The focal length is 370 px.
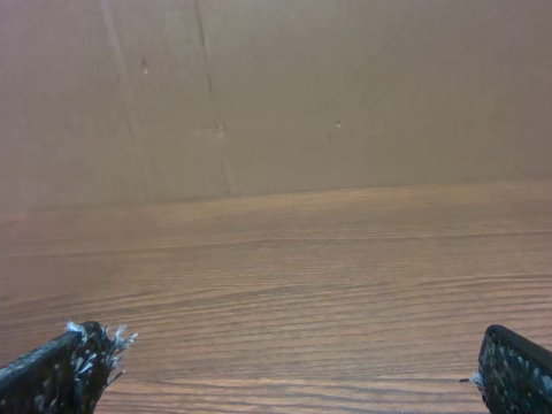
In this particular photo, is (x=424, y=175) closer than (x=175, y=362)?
No

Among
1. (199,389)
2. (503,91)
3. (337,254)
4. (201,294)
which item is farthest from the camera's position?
(503,91)

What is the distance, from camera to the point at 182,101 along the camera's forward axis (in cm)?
60.5

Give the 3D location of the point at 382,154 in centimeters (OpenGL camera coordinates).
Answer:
(17.5, 8.6, -60.0)

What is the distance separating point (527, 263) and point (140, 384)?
40.3 cm

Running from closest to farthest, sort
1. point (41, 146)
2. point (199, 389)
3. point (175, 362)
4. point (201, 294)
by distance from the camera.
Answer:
1. point (199, 389)
2. point (175, 362)
3. point (201, 294)
4. point (41, 146)

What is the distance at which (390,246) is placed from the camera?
0.46 meters

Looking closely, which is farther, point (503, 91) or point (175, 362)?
point (503, 91)

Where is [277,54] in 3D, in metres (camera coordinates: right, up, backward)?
(0.004, 0.228, -0.556)

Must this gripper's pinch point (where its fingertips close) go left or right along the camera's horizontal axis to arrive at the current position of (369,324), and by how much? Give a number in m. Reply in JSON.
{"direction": "right", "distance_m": 0.082}

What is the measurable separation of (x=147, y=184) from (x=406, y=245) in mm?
455

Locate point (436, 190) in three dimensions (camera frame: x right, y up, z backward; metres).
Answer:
(0.258, 0.027, -0.581)

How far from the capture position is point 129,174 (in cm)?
67.0

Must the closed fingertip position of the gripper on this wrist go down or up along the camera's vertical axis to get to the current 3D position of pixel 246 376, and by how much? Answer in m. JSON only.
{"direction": "down", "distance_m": 0.106}

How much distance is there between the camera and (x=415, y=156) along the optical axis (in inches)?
23.41

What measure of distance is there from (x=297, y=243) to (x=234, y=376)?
0.21m

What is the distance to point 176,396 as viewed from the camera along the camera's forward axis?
303 millimetres

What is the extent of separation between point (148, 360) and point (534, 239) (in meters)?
0.44

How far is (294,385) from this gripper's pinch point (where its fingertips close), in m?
0.23

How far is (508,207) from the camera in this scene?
50.3 cm

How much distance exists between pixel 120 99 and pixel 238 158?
21.0cm

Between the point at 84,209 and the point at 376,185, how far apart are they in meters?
0.52

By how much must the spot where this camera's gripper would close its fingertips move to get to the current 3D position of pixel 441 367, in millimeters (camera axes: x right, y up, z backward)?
(126, -94, -195)

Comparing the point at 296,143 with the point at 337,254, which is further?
the point at 296,143

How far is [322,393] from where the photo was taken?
0.938 feet

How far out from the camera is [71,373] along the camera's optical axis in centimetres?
8.1

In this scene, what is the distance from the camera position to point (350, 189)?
2.057ft
